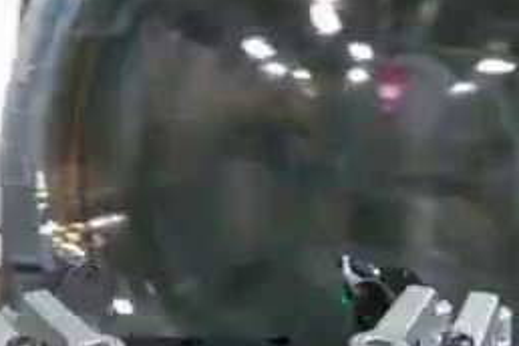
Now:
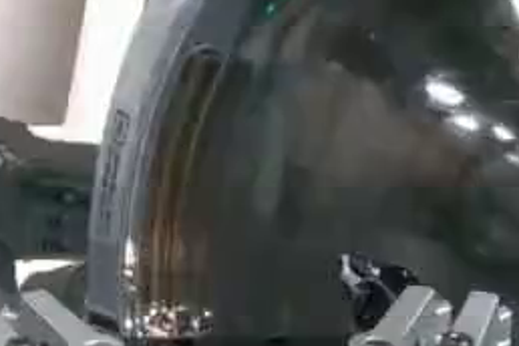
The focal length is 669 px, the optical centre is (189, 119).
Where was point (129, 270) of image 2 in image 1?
[44, 203]
